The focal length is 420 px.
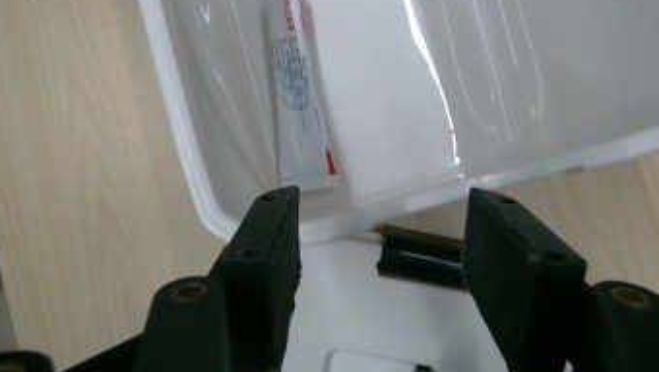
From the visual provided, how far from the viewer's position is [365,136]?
0.27 meters

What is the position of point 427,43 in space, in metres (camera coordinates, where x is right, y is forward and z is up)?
(0.063, 0.270, 0.092)

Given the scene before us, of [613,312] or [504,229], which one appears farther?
[504,229]

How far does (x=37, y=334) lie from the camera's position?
0.850 ft

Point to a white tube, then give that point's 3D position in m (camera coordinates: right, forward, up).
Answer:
[295,82], at (-0.020, 0.257, 0.063)

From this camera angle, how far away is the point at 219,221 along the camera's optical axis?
259mm

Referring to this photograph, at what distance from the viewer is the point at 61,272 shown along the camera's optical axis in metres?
0.26

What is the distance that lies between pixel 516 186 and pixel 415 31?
11.9 cm

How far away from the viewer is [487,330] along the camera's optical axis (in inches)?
10.33

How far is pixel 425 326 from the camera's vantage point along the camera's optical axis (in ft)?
0.84

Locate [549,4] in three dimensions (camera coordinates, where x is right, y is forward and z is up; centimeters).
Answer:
(14.5, 27.2, 11.9)

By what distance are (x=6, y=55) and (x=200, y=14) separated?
4.86 inches

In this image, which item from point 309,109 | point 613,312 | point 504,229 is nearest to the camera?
point 613,312

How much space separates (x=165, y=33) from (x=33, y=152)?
0.361ft

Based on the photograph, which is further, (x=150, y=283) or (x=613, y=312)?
(x=150, y=283)

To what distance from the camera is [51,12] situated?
27.0 cm

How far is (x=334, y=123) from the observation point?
0.876 feet

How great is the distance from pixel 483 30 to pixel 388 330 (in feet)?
0.66
